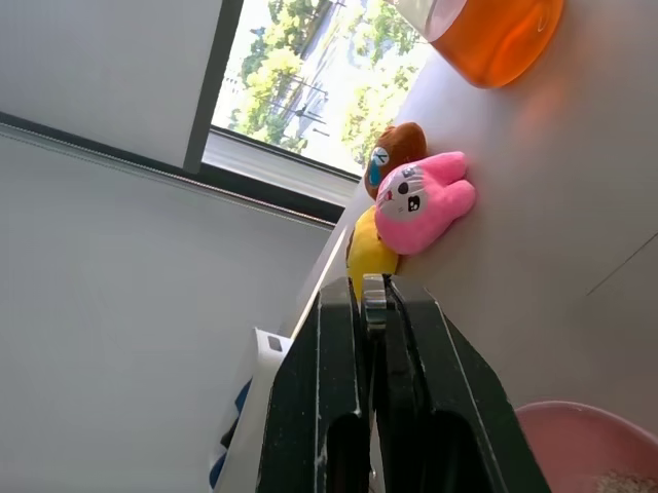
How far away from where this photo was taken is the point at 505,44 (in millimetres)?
311

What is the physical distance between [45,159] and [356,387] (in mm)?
970

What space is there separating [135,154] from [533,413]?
79.2 cm

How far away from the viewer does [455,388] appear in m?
0.061

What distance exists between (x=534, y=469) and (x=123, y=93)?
31.46 inches

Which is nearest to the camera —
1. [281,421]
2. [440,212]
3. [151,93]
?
[281,421]

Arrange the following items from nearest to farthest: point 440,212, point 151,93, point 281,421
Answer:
point 281,421
point 440,212
point 151,93

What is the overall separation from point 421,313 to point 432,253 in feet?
0.972

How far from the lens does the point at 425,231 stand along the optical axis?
357mm

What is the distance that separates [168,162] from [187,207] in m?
0.127

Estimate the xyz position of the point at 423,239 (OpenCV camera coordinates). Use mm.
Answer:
(87, -5, 362)

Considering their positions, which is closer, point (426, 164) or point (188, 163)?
point (426, 164)

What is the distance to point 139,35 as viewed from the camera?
2.043ft

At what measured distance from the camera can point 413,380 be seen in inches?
2.54

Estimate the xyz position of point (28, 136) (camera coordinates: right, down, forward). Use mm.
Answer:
(-574, -213, 776)

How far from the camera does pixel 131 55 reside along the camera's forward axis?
0.646 metres

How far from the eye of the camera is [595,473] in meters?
0.163

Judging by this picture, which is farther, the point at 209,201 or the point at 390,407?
the point at 209,201

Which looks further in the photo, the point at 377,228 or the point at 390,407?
the point at 377,228

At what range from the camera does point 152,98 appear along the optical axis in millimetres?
692

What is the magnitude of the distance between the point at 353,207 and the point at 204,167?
0.333 m

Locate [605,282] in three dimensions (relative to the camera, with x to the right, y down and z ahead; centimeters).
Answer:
(14.4, 1.9, 20.7)

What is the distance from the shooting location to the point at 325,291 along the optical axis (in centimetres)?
8.6
